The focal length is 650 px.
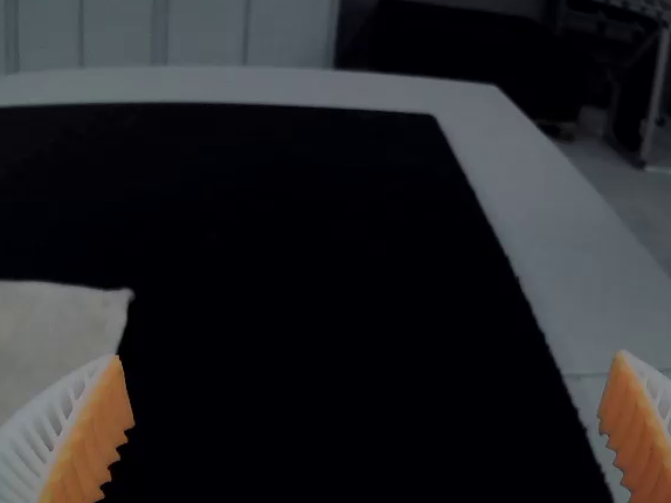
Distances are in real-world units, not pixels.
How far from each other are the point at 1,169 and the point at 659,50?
10.031 ft

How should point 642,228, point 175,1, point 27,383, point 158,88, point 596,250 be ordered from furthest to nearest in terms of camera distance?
point 175,1, point 642,228, point 158,88, point 596,250, point 27,383

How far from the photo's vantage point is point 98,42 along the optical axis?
11.161 feet

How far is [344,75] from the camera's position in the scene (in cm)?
108.0

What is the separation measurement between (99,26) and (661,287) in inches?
140.06

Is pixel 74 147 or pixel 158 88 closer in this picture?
pixel 74 147

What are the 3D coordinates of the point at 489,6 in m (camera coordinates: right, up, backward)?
(1.013, 1.649, -3.934)

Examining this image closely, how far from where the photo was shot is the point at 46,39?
3.351 meters

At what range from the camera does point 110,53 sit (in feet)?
11.309

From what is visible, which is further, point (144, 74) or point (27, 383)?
point (144, 74)

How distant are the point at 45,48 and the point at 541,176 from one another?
3531 mm

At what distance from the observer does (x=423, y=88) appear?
1.053 meters

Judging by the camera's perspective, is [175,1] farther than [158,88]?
Yes

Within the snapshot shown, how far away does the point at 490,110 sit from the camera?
0.981m

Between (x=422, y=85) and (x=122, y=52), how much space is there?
9.572ft

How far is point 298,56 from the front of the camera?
139.37 inches

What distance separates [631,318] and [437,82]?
27.72 inches

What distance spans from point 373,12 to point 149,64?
1.417 m

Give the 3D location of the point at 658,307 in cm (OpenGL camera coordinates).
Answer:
(28.9, -4.8, -51.4)

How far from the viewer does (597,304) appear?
0.510m

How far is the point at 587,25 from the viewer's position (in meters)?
3.740

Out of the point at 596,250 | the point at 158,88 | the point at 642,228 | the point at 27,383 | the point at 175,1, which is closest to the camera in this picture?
the point at 27,383

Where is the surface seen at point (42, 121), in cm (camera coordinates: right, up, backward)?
(-39.0, 17.5, -75.5)
